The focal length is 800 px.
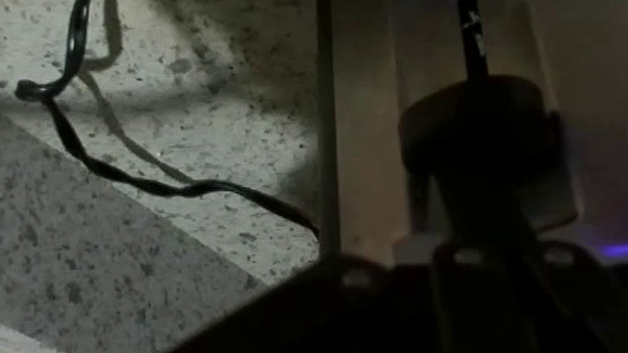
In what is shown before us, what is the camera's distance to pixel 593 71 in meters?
0.194

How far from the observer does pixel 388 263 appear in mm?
198

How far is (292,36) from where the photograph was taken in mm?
358

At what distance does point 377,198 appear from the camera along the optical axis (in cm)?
21.5

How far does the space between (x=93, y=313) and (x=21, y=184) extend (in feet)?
0.244

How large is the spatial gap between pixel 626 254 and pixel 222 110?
0.262 m

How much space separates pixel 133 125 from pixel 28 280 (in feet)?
0.297

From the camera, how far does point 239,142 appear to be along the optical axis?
419mm

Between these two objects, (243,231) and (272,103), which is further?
(243,231)

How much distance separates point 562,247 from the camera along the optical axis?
12.9 cm

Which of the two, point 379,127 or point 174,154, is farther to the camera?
point 174,154

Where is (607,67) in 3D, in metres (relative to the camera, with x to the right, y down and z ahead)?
(0.072, -0.027, 0.193)

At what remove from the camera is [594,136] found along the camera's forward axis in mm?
184

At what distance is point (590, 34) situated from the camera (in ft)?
0.659

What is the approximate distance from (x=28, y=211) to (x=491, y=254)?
0.316 m

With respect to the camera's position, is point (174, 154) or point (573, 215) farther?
point (174, 154)

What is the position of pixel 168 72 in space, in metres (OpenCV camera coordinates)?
(-0.069, -0.050, 0.378)
